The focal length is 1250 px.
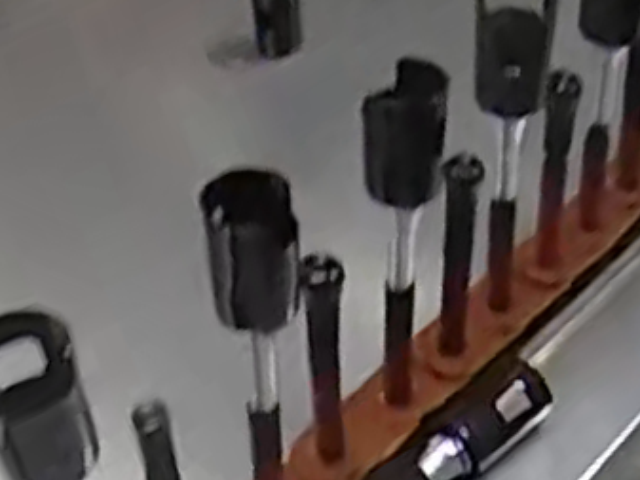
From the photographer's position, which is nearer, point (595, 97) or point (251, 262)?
point (251, 262)

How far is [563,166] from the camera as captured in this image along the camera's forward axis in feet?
2.456

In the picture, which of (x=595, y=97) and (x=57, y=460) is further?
(x=595, y=97)

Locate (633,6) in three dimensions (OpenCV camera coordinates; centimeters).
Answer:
(18.2, -13.5, 71.0)

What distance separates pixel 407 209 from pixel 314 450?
6.15 inches

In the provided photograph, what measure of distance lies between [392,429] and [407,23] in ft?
2.152

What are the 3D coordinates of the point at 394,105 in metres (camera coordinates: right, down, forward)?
(0.036, -0.065, 0.596)

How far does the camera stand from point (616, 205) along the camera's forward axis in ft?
2.719

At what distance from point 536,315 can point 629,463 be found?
176 mm

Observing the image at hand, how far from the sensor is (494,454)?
71.2 centimetres

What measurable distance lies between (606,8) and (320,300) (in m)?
0.248

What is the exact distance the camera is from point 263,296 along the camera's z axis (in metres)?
0.565

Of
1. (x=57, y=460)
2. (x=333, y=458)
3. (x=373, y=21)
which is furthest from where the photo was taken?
(x=373, y=21)

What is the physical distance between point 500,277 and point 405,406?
4.20 inches

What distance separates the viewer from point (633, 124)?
0.812m

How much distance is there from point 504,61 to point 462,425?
0.675 feet

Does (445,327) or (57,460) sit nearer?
(57,460)

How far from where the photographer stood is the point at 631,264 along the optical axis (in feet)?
2.820

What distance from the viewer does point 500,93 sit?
2.202 ft

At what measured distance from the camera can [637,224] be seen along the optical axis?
0.853 m

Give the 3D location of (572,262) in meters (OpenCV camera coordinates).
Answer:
(0.166, 0.015, 0.812)

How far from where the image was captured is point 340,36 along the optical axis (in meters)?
1.316

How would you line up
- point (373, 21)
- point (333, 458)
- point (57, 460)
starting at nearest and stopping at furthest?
1. point (57, 460)
2. point (333, 458)
3. point (373, 21)
